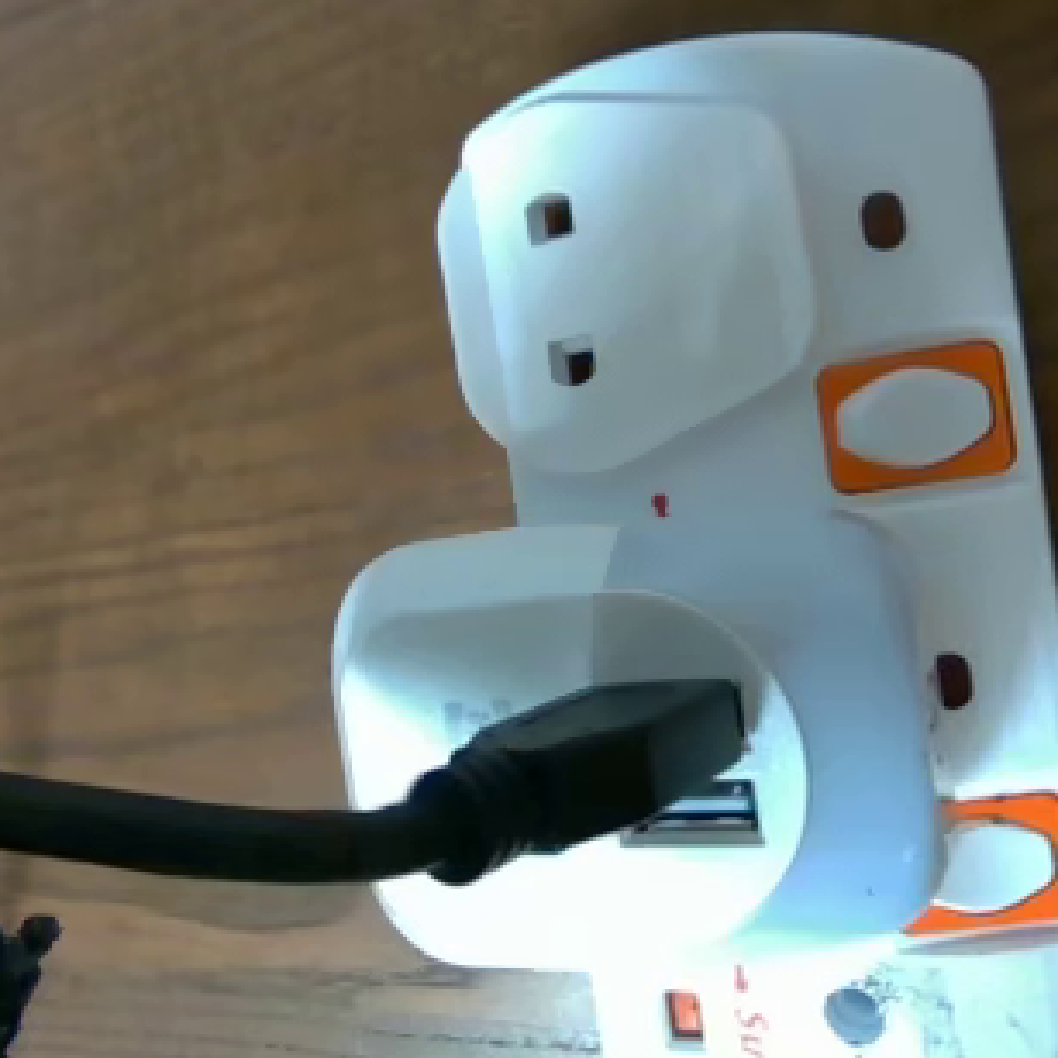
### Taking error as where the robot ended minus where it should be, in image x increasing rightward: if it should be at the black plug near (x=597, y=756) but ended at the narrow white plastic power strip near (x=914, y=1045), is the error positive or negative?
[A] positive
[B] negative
A

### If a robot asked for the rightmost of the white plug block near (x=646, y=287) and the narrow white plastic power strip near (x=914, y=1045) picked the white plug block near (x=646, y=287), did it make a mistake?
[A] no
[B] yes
B

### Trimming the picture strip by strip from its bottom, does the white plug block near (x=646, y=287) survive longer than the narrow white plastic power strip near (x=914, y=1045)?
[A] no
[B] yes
B

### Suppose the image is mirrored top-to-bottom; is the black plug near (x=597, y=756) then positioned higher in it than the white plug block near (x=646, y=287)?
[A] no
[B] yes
B

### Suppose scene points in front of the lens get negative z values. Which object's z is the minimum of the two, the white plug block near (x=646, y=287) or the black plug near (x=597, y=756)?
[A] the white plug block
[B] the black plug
A

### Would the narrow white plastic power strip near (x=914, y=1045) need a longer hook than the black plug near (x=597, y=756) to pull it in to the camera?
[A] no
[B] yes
B

